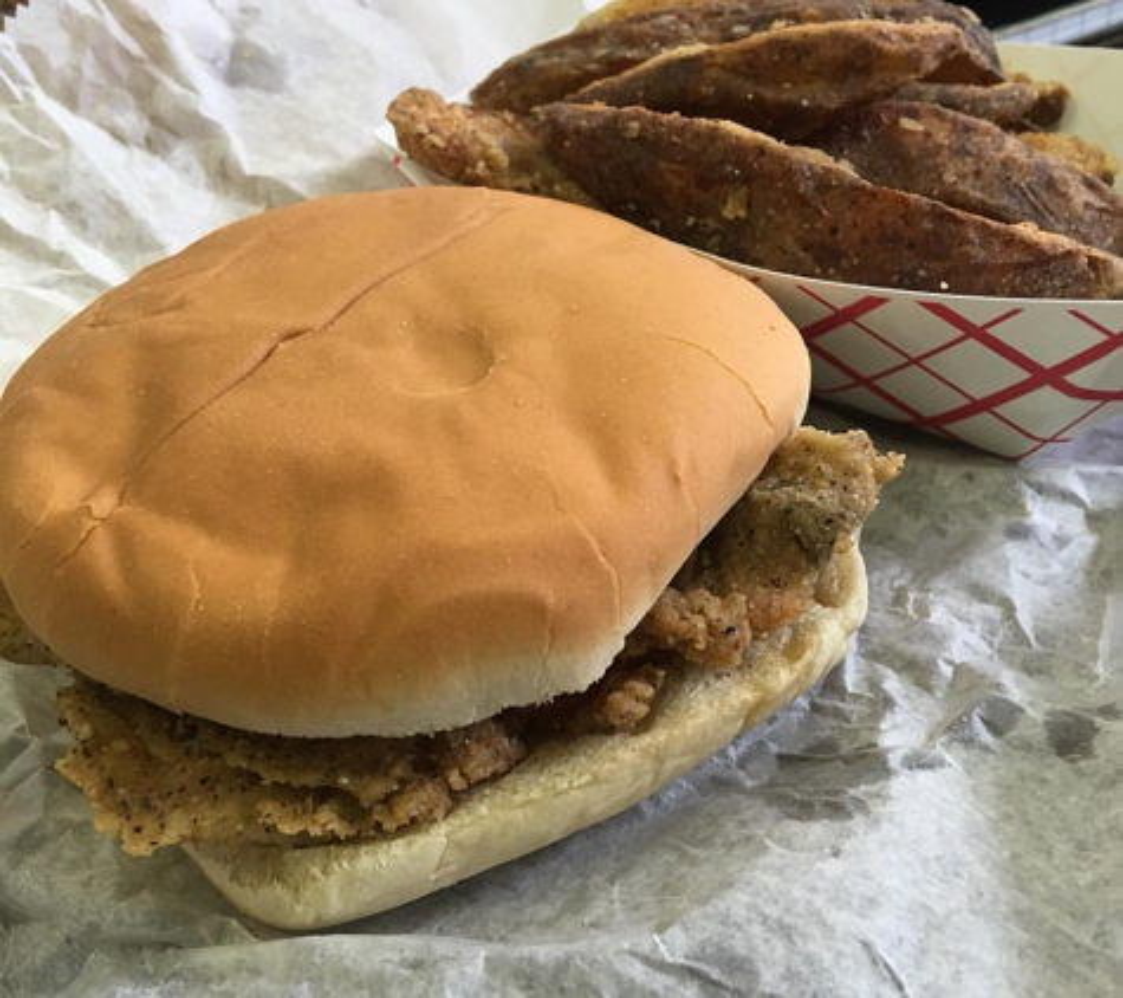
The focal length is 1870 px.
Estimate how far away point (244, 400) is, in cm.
26.1
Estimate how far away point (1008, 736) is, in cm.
28.4
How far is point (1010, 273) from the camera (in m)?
0.310
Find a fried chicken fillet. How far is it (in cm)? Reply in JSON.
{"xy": [436, 769], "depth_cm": 25.7}
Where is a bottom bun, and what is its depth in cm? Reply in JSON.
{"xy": [542, 788], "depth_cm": 26.1}
